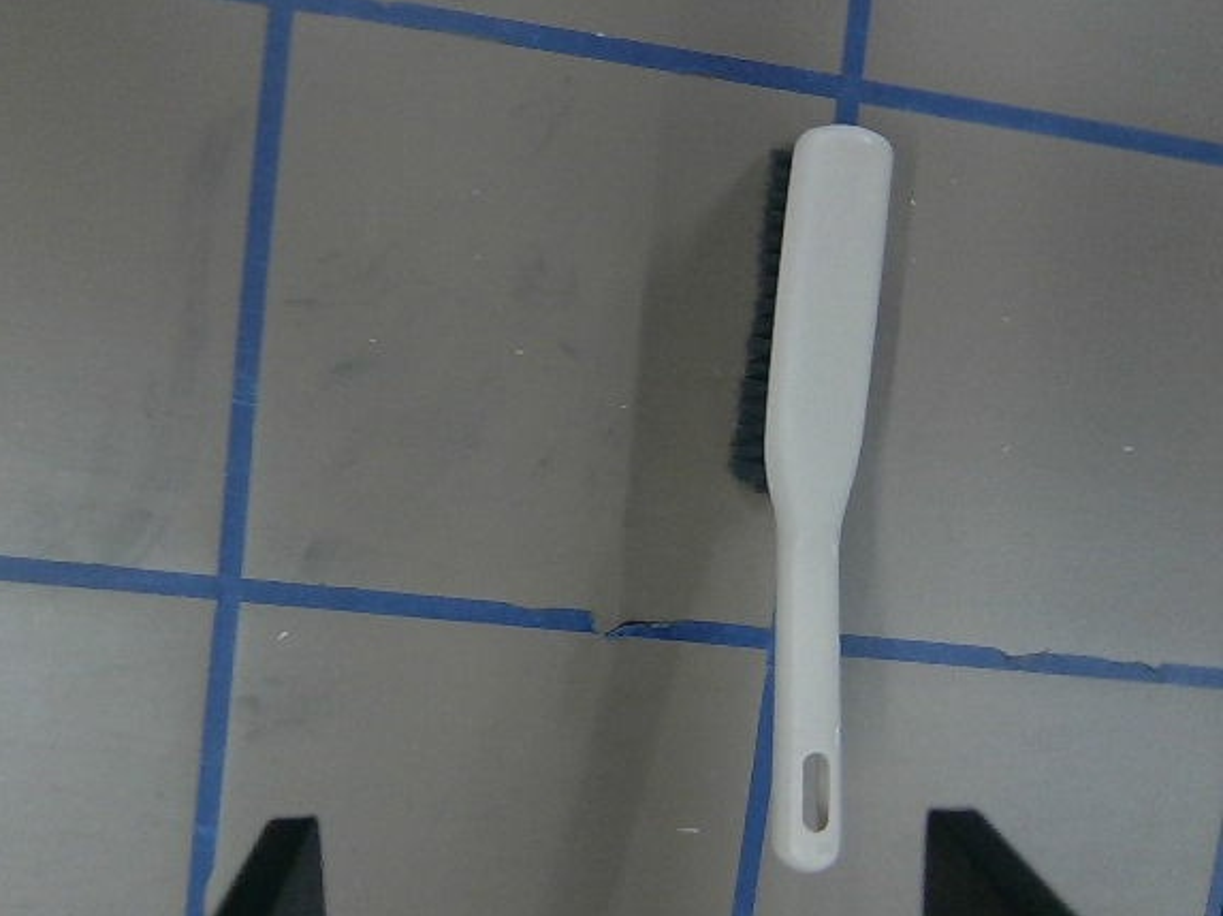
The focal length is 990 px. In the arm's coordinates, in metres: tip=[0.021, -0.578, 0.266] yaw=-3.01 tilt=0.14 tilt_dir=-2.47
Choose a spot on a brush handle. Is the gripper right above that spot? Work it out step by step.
Brush handle: at (842, 165)
Where the gripper would land: (503, 600)
Error right in the image: about 0.124 m
Error up in the image: about 0.169 m
Image right, in the arm's axes = (cos(yaw), sin(yaw)) = (cos(-3.01), sin(-3.01)) = (-0.991, -0.131)
Image up, in the arm's axes = (-sin(yaw), cos(yaw)) = (0.131, -0.991)
Move = error right * image right + error up * image up = 0.124 * (-0.991, -0.131) + 0.169 * (0.131, -0.991) = (-0.101, -0.184) m
Target = tip + move = (0.021, -0.578) + (-0.101, -0.184) = (-0.080, -0.762) m
Length of the move = sqrt((-0.101)^2 + (-0.184)^2) = 0.210 m
Lined up (within 0.02 m)? 0.210 >= 0.02, so no
